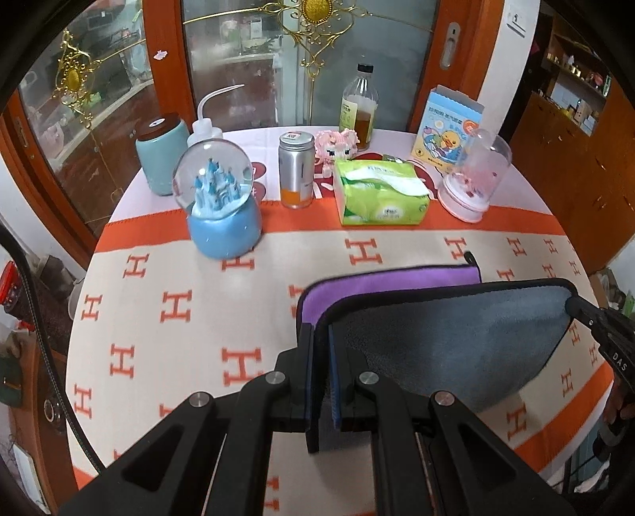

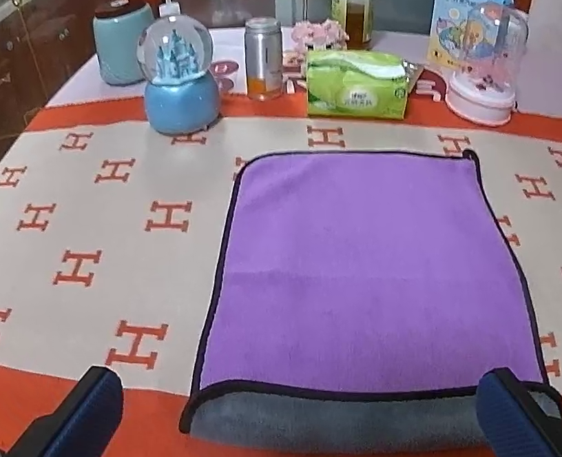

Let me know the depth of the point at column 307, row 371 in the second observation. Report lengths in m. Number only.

0.31

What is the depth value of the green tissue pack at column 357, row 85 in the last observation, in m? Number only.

0.52

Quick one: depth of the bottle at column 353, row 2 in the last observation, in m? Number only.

0.64

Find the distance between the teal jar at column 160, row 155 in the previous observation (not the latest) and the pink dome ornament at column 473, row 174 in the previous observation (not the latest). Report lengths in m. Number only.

0.54

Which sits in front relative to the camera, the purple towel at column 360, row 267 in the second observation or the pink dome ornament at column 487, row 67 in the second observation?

purple towel

